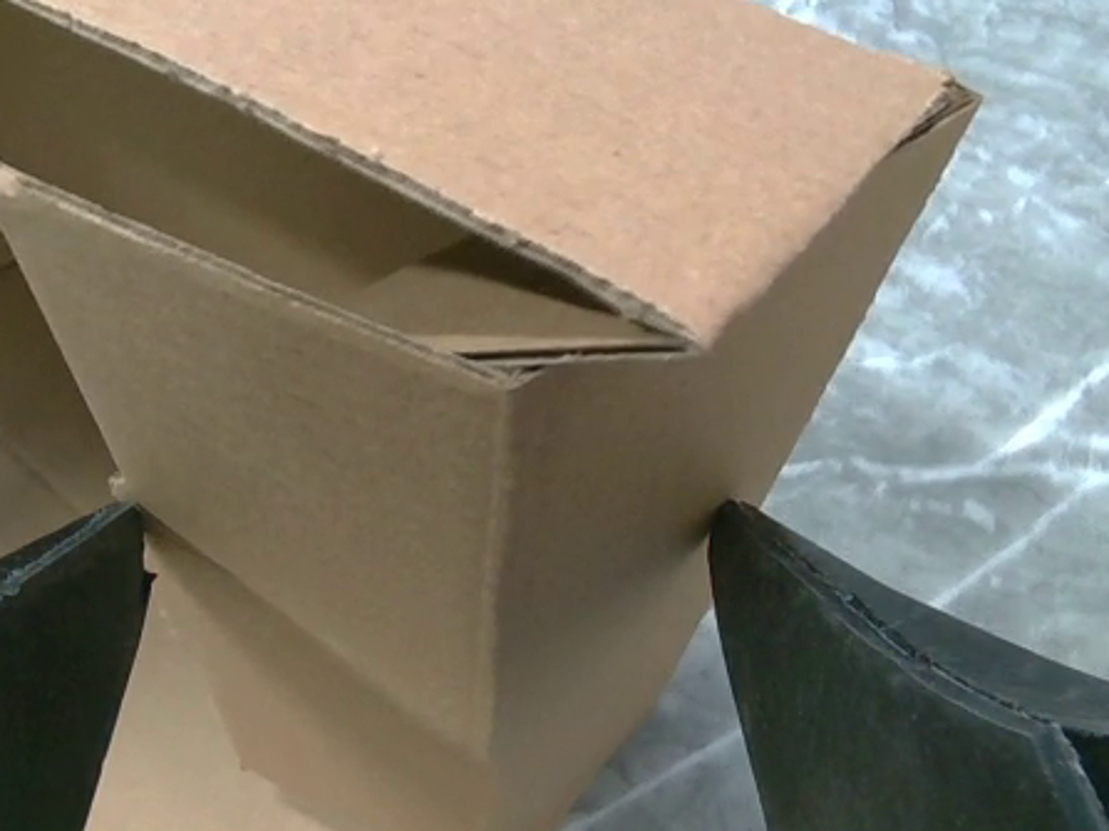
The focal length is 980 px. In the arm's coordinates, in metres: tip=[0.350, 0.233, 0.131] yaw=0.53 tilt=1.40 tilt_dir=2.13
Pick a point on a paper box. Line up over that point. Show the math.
Paper box: pixel (244, 26)
Spot straight below the gripper: (422, 527)
Error right in the picture ~ -0.006 m
Error up in the picture ~ 0.027 m
Picture right, in the arm's axes = (cos(yaw), sin(yaw)) = (cos(0.53), sin(0.53)) = (0.863, 0.506)
Picture up, in the arm's axes = (-sin(yaw), cos(yaw)) = (-0.506, 0.863)
Move = error right * picture right + error up * picture up = -0.006 * (0.863, 0.506) + 0.027 * (-0.506, 0.863) = (-0.019, 0.020) m
Goal = tip + move = (0.350, 0.233) + (-0.019, 0.020) = (0.331, 0.253) m
Length of the move = sqrt((-0.019)**2 + 0.020**2) = 0.028 m
Already lined up (within 0.02 m)? 0.028 >= 0.02, so no
